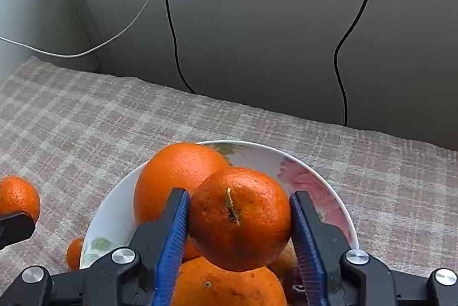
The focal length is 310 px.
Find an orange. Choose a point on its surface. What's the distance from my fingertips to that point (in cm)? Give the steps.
Where the fingertips would meet: pixel (238, 205), depth: about 12.9 cm
Orange: pixel (240, 214), depth: about 10.1 cm
Forward = object depth - fingertip depth = 10.1 - 12.9 = -2.8 cm
Right of the fingertips: about 0.0 cm
Down from the fingertips: about -0.5 cm
Distance = sqrt(forward^2 + right^2 + down^2) = sqrt((-2.8)^2 + 0.0^2 + (-0.5)^2) = 2.8 cm
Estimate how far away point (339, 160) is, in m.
0.251
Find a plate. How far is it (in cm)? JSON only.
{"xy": [113, 227], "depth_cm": 19.8}
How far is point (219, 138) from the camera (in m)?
0.283
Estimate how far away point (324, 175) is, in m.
0.243
